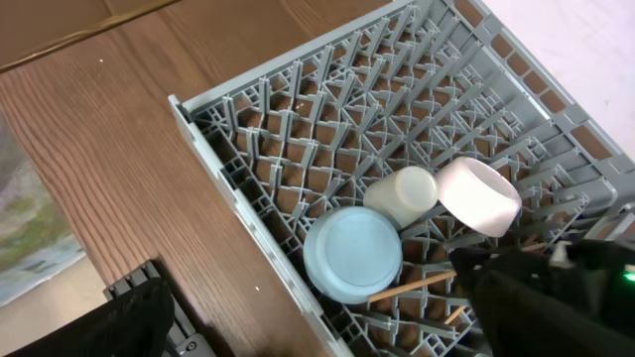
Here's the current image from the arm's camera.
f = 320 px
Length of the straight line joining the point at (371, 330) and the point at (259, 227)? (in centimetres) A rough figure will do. 21
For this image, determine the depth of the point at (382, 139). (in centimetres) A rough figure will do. 50
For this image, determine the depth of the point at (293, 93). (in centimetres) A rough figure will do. 50
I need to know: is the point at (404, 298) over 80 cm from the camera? nope
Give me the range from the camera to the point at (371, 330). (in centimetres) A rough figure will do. 41
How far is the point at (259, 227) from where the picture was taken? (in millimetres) 346
